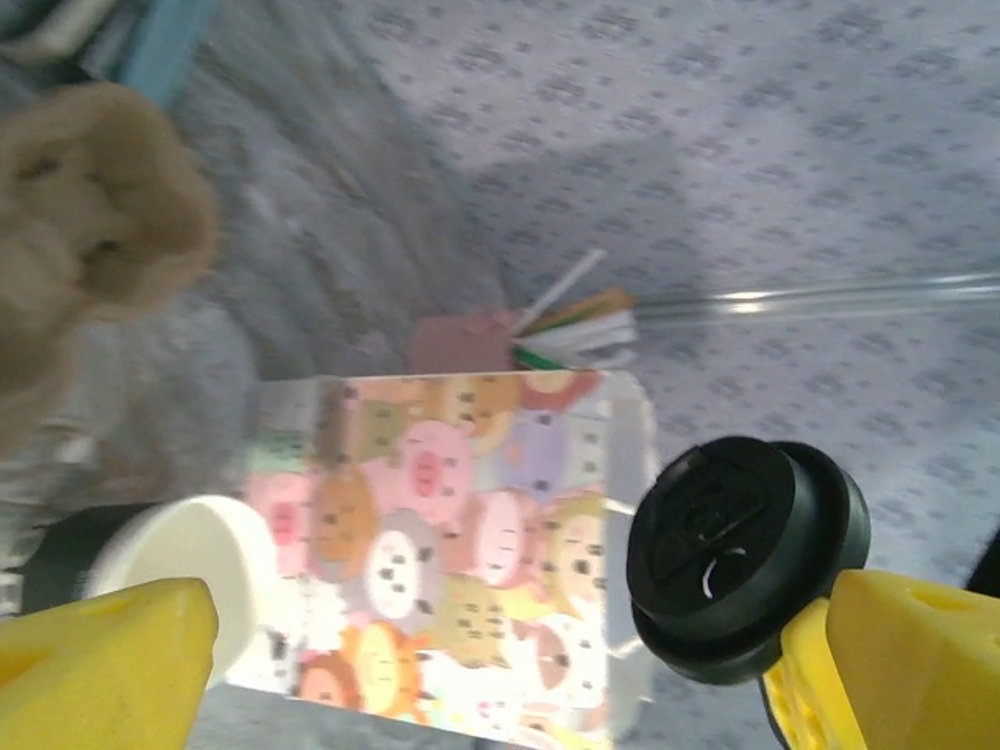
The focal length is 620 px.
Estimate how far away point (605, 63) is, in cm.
58.3
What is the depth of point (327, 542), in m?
0.40
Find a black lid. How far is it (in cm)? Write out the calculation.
Location: (747, 527)
Edge pixels: (647, 644), (822, 453)
Apparent span = √((822 - 647)² + (644 - 453)²) = 259 px
True span ≈ 8.4 cm
Distance from the camera = focal length · true span / apparent span = 620 · 8.4 / 259 = 20.1 cm
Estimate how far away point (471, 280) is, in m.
0.79
